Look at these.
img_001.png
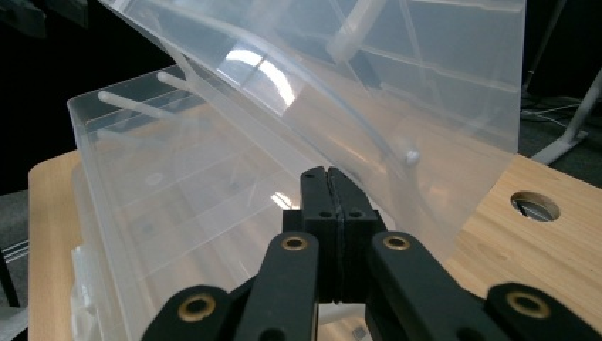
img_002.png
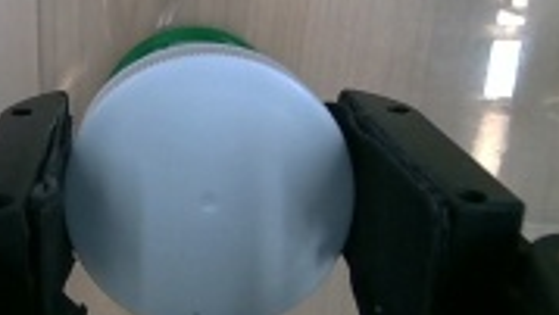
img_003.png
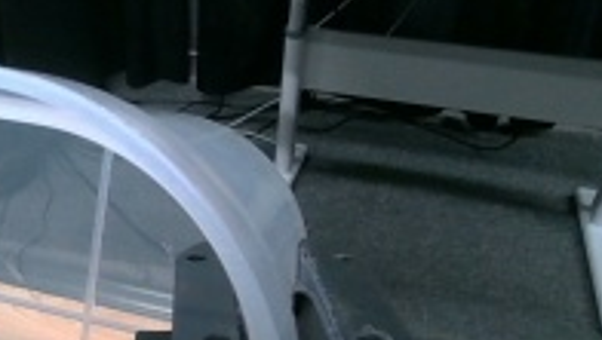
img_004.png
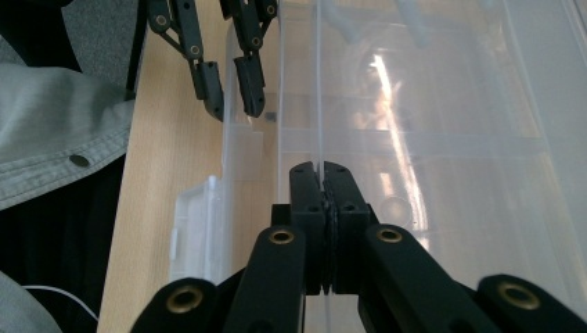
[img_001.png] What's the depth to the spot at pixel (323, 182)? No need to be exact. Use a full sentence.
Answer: The estimated depth of the spot at pixel (323, 182) from the camera is 10 cm.
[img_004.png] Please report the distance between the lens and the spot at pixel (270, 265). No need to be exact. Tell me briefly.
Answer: The depth of the spot at pixel (270, 265) is 6 cm.
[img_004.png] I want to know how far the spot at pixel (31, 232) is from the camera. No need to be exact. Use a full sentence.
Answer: The spot at pixel (31, 232) is at a depth of 22 cm.
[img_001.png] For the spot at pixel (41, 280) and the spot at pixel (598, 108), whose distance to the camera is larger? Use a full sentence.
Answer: Between the spot at pixel (41, 280) and the spot at pixel (598, 108), the more distant from the lens is the spot at pixel (598, 108).
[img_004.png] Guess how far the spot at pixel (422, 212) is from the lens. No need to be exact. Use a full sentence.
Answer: The camera sees the spot at pixel (422, 212) at a depth of 25 cm.
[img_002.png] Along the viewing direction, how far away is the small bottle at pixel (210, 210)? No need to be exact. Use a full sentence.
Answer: The estimated depth of the small bottle at pixel (210, 210) from the camera is 9 cm.
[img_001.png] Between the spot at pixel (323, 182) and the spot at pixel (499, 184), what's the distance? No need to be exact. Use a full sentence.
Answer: The vector from the spot at pixel (323, 182) to the spot at pixel (499, 184) has a length of 38 cm.
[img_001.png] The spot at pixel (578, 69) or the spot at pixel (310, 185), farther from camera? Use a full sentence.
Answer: Comparing how far the spot at pixel (578, 69) and the spot at pixel (310, 185) are from the camera, the farther is the spot at pixel (578, 69).
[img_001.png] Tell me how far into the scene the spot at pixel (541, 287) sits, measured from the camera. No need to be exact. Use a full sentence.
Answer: The scene depth at the spot at pixel (541, 287) is 29 cm.
